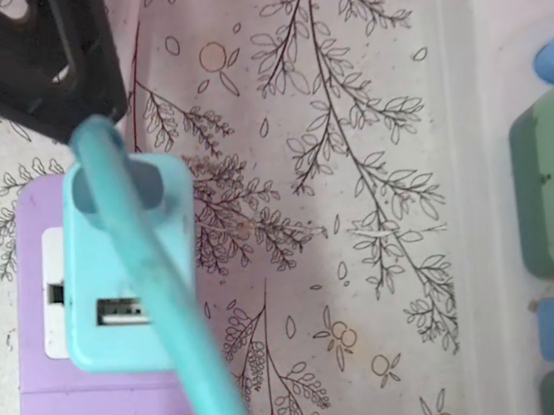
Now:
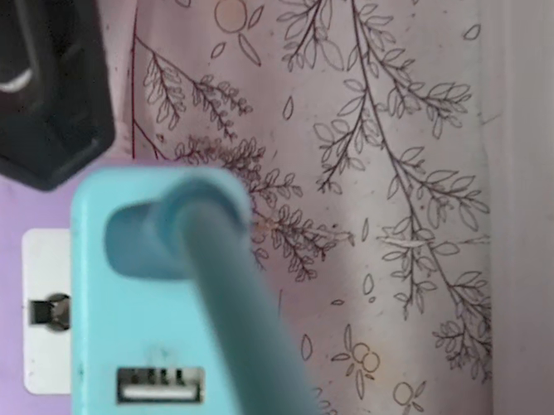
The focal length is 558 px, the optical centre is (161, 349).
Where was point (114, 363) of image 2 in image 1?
[94, 296]
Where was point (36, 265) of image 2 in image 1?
[53, 256]
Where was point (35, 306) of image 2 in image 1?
[52, 289]
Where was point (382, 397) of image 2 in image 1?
[361, 368]
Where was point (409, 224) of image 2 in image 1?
[375, 217]
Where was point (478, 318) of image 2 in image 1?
[445, 296]
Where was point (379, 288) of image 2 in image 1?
[352, 273]
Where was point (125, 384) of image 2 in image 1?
[103, 312]
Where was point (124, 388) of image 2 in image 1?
[103, 315]
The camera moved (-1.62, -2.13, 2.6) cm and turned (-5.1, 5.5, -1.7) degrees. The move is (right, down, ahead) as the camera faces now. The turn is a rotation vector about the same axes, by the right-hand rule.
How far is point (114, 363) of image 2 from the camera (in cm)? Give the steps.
In image 1: (94, 296)
Lens distortion: small
Corrected for the turn = (94, 296) rotated by (5.1, -5.5, 1.7) degrees = (40, 241)
Parallax in y = 241 - 363 = -122 px
Pixels from centre = 241 - 349 = -108 px
Depth = (focal length * move down - pixels from centre * move ahead) / parallax = (558 * (-2.13) - (-108) * 2.6) / (-122) = (-1188.54 - (-280.8)) / (-122) = -907.74 / (-122) = 7.4 cm
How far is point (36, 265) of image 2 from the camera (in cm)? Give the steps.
In image 1: (53, 256)
Lens distortion: small, but non-square pixels can throw off triangulation
Depth ≈ 12.1 cm
